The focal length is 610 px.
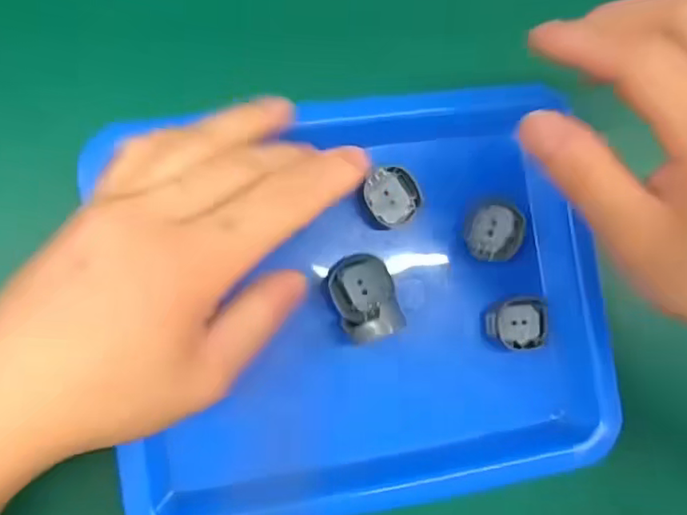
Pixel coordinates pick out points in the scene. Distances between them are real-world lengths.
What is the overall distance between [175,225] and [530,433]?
193 mm

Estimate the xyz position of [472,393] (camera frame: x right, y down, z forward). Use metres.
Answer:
(0.062, 0.066, 0.292)

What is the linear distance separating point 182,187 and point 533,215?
6.36 inches

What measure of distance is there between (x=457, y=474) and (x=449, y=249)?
106 mm

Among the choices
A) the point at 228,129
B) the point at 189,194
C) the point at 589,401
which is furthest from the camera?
the point at 589,401

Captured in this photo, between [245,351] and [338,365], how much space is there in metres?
0.09

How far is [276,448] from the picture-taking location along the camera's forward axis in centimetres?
27.9

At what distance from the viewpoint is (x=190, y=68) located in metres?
0.40

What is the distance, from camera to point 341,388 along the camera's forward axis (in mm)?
293

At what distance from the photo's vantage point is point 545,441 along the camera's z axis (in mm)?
277

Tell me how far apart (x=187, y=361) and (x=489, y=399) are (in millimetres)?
160

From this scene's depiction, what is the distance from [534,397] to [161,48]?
0.988 ft

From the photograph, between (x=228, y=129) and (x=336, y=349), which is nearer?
(x=228, y=129)

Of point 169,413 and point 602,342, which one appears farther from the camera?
point 602,342

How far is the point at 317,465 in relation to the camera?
283mm

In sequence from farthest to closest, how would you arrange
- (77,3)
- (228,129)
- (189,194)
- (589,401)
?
(77,3) > (589,401) > (228,129) > (189,194)

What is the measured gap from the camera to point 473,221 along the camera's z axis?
284 mm

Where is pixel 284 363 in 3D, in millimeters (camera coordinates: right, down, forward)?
(-28, 50, 286)

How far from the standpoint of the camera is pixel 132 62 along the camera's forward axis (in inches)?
14.88

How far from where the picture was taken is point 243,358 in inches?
8.38

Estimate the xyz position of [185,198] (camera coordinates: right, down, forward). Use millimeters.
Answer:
(-50, -18, 192)

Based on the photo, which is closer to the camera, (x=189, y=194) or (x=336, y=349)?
(x=189, y=194)

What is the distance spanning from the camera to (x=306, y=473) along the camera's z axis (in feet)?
0.92
